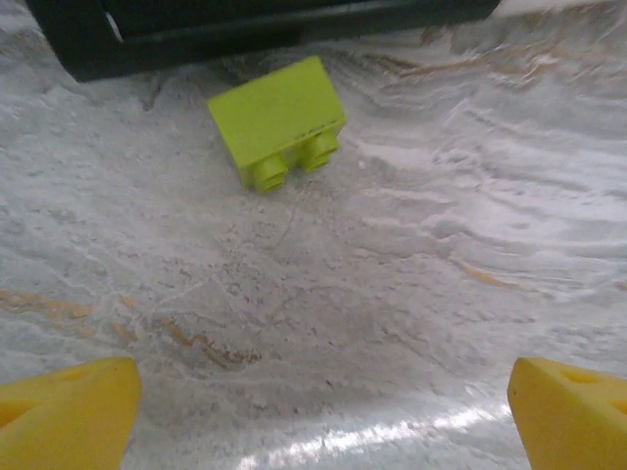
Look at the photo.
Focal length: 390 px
1. what is distance of the black bin at [195, 43] to the camera
I need it in cm.
10 centimetres
2. what is distance of the lime brick at [279, 122] to the camera
I need it in cm.
10 centimetres
3. what is distance of the spot at [69, 373] to the camera
I need it in cm.
8 centimetres
4. what is distance of the spot at [251, 303] to the camera
I need it in cm.
13 centimetres
5. what is distance of the spot at [439, 295] to the camera
I need it in cm.
13 centimetres
